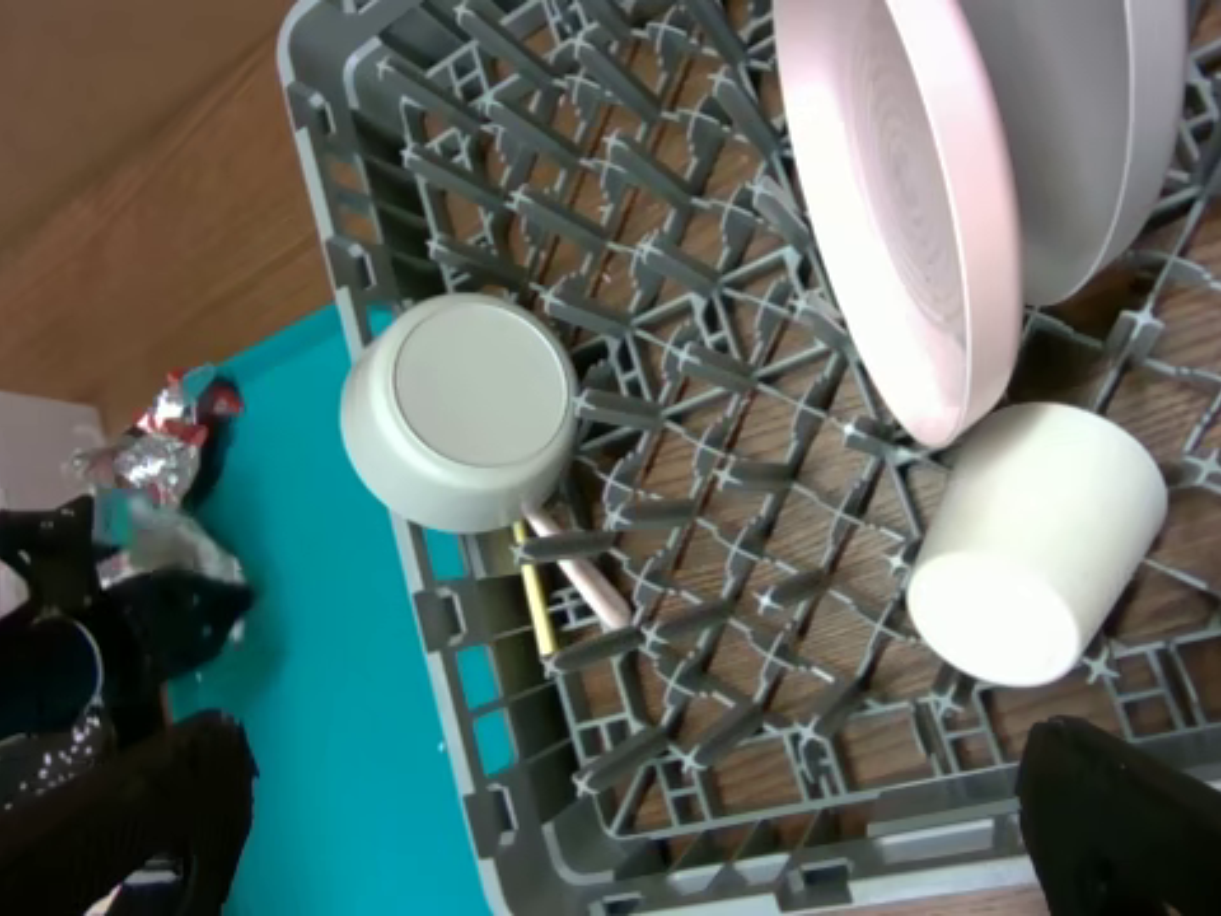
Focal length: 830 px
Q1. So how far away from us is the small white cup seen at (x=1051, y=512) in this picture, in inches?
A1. 10.7

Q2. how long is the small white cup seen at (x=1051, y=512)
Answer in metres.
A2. 0.101

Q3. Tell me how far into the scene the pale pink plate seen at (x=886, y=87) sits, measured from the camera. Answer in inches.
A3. 11.9

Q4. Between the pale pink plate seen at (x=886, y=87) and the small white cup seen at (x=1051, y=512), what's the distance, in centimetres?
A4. 16.3

